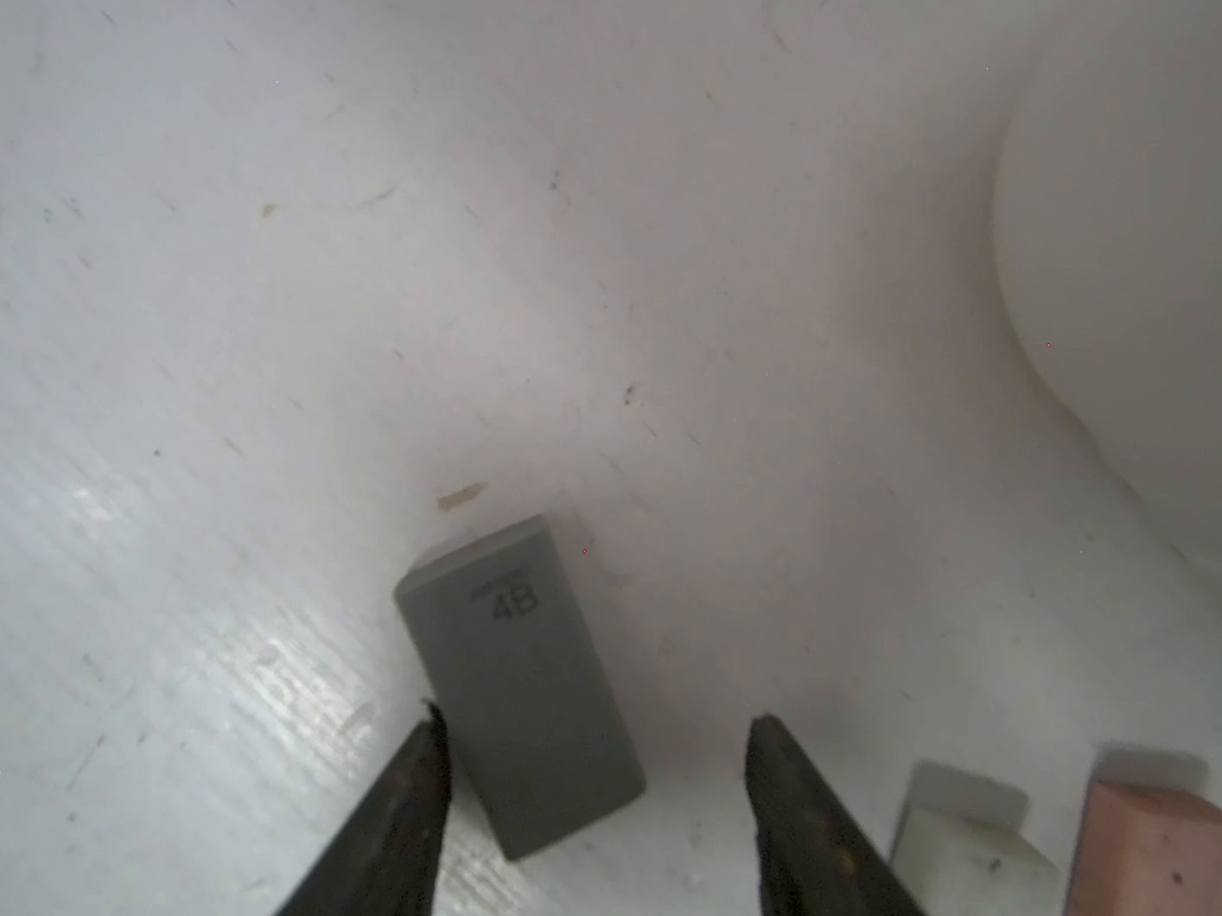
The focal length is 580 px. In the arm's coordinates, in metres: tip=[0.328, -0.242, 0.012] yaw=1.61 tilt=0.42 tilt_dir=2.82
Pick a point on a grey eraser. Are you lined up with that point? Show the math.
Grey eraser: at (539, 738)
Going straight down, the gripper lands at: (591, 744)
Offset right in the image: about -0.009 m
Offset up in the image: about 0.004 m
Image right, in the arm's axes = (cos(yaw), sin(yaw)) = (cos(1.61), sin(1.61)) = (-0.039, 0.999)
Image up, in the arm's axes = (-sin(yaw), cos(yaw)) = (-0.999, -0.039)
Move = offset right * image right + offset up * image up = -0.009 * (-0.039, 0.999) + 0.004 * (-0.999, -0.039) = (-0.004, -0.009) m
New position = tip + move = (0.328, -0.242) + (-0.004, -0.009) = (0.324, -0.251) m
Distance to move = sqrt((-0.004)^2 + (-0.009)^2) = 0.010 m
Lined up (within 0.02 m)? 0.010 < 0.02, so yes
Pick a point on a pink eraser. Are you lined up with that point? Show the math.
Pink eraser: at (1161, 846)
Going straight down, the gripper lands at: (591, 744)
Offset right in the image: about 0.102 m
Offset up in the image: about -0.024 m
Image right, in the arm's axes = (cos(yaw), sin(yaw)) = (cos(1.61), sin(1.61)) = (-0.039, 0.999)
Image up, in the arm's axes = (-sin(yaw), cos(yaw)) = (-0.999, -0.039)
Move = offset right * image right + offset up * image up = 0.102 * (-0.039, 0.999) + (-0.024) * (-0.999, -0.039) = (0.020, 0.103) m
New position = tip + move = (0.328, -0.242) + (0.020, 0.103) = (0.348, -0.139) m
Distance to move = sqrt(0.020^2 + 0.103^2) = 0.105 m
Lined up (within 0.02 m)? 0.105 >= 0.02, so no
